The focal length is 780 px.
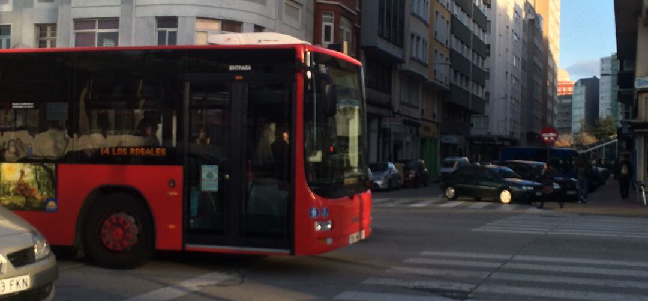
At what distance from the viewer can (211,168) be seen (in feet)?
32.6

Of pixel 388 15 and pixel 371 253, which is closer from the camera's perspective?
pixel 371 253

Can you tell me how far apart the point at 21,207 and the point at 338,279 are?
14.7 feet

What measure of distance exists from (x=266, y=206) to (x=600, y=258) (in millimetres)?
5568

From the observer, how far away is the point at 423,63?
56.2 meters

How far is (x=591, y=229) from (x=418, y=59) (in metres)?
38.5

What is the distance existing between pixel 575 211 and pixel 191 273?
16534 millimetres

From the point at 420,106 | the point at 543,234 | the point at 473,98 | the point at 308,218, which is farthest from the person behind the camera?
the point at 473,98

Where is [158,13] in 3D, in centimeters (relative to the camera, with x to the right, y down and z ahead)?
(-659, -544, 3102)

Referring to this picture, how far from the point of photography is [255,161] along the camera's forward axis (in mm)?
9781

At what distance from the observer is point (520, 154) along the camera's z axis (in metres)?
52.1

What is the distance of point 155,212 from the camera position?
10164 mm

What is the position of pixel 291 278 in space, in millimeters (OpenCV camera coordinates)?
(-416, 1624, 9922)

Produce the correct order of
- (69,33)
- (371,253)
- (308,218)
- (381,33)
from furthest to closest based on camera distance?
(381,33) > (69,33) > (371,253) > (308,218)

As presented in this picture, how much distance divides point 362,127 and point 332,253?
2467 millimetres

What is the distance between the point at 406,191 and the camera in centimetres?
3725

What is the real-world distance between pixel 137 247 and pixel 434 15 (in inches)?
2050

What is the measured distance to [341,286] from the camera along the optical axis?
936cm

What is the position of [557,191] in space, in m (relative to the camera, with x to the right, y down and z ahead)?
(8.16, 1.45, 27.33)

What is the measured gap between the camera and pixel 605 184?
174 ft

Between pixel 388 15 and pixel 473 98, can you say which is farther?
pixel 473 98

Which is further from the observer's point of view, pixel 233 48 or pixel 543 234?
pixel 543 234

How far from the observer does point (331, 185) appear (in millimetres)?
9820
